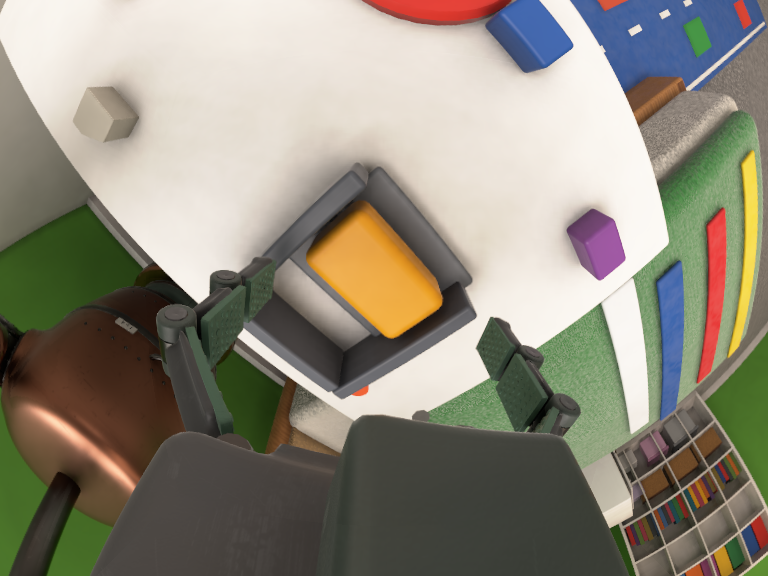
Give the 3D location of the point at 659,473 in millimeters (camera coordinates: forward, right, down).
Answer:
(1754, 2835, 1909)

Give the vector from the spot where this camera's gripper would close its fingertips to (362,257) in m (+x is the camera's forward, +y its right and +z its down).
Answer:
(0.020, -0.013, -0.032)

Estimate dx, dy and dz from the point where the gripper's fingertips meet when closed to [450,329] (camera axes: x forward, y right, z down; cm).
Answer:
(4.3, 4.9, 1.7)

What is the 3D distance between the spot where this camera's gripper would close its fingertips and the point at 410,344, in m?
0.063

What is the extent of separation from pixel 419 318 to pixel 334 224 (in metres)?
0.089

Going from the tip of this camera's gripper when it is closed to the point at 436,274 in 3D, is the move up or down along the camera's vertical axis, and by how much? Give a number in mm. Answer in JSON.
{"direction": "up", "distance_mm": 23}

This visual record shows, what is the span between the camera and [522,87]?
0.563 feet

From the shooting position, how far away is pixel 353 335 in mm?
280

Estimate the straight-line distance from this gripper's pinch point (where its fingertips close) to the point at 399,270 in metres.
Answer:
0.036

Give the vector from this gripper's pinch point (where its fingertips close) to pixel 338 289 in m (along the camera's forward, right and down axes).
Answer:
(0.032, -0.030, -0.012)

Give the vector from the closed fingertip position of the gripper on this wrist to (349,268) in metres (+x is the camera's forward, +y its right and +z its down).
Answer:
(0.023, -0.021, -0.025)

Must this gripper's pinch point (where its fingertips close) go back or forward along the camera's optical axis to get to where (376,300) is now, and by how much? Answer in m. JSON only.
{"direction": "forward", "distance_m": 0.036}

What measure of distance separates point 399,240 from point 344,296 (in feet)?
0.179

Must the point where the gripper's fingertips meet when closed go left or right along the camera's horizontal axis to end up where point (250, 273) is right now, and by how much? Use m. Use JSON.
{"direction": "left", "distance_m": 0.064}

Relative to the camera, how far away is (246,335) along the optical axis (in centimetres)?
28.1

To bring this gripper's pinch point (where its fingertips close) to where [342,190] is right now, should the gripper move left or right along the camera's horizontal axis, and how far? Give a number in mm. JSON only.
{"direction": "left", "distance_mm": 22}

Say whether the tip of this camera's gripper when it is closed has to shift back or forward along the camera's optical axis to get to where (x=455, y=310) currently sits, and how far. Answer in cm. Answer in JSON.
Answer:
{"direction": "forward", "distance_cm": 4.1}

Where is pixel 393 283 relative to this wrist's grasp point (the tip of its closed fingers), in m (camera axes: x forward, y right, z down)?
(0.029, 0.007, -0.016)

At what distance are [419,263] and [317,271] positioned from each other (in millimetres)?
73

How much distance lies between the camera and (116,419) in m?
0.272
